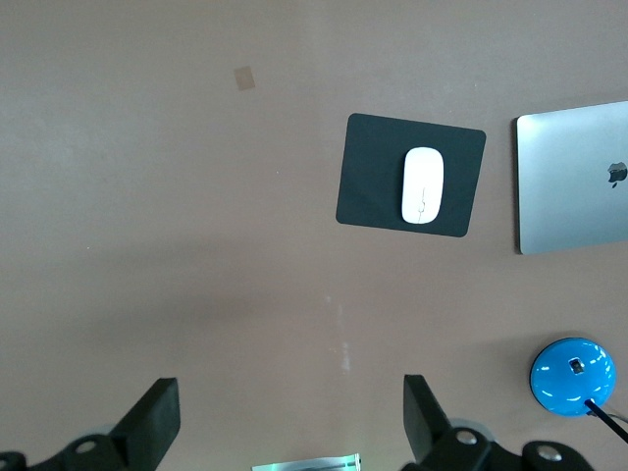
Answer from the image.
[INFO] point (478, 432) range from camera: 11 cm
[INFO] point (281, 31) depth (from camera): 52 cm
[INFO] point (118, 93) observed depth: 53 cm
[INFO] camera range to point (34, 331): 60 cm
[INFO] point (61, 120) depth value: 54 cm
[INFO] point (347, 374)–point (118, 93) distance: 56 cm
